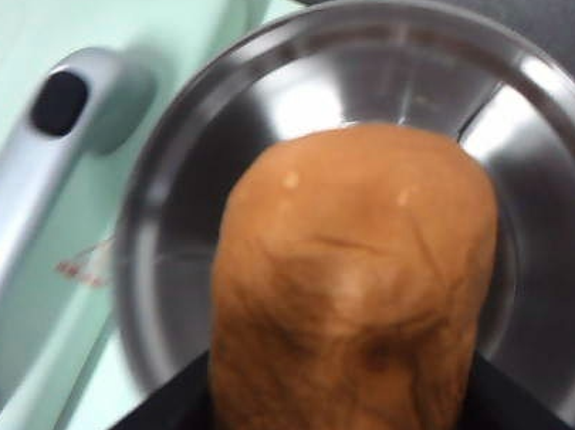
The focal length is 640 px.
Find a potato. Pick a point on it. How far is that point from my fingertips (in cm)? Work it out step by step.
Where the fingertips would meet: at (337, 368), depth ~ 12.3 cm
Potato: at (354, 331), depth ~ 9.0 cm
Forward = object depth - fingertip depth = 9.0 - 12.3 = -3.3 cm
Right of the fingertips ~ 0.2 cm
Down from the fingertips ~ -1.3 cm
Distance = sqrt(forward**2 + right**2 + down**2) = sqrt((-3.3)**2 + 0.2**2 + (-1.3)**2) = 3.6 cm
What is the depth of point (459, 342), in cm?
9.6
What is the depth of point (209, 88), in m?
0.18
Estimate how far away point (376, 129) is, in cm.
10.3
